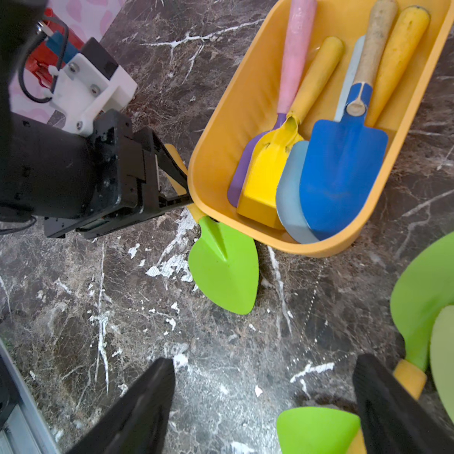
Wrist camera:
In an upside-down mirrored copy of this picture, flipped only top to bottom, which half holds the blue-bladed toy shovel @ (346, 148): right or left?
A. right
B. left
A. right

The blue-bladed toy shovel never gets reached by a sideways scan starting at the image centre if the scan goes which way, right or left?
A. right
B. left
B. left

